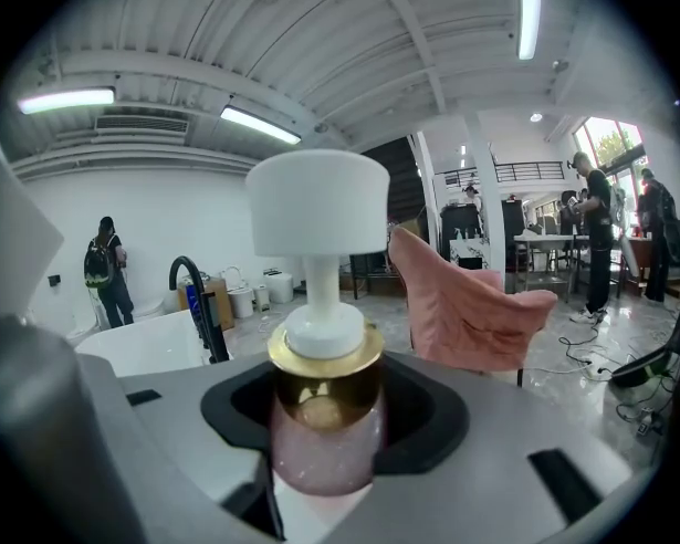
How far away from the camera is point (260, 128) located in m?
1.674

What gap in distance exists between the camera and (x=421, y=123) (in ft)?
6.337

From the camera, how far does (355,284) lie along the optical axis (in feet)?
8.767

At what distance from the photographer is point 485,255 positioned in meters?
1.544

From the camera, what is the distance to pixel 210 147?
206.5cm

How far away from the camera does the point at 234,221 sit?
8.900ft

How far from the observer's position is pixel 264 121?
1.577 meters

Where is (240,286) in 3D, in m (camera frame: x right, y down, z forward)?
(-1.689, 0.259, 2.585)

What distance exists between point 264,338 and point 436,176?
14.002 feet

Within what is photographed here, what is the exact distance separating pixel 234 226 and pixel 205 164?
1241mm

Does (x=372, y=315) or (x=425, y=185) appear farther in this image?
(x=425, y=185)

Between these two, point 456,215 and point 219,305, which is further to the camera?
point 456,215

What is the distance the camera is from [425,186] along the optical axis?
2.377 meters

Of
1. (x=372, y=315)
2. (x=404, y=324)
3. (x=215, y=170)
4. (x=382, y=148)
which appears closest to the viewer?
(x=404, y=324)

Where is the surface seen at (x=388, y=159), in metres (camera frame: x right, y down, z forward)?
(1.031, -2.357, 3.046)

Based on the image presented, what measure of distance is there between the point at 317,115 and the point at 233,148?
1.643 metres

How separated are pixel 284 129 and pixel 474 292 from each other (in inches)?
109.21

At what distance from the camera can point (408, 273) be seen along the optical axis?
0.763 m

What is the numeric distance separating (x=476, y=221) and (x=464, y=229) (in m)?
0.226

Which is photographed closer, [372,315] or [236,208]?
[372,315]

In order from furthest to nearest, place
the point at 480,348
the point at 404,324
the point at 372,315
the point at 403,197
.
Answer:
the point at 403,197
the point at 372,315
the point at 404,324
the point at 480,348

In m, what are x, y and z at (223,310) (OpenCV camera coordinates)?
(-1.455, 0.485, 1.823)

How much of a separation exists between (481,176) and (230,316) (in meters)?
3.860
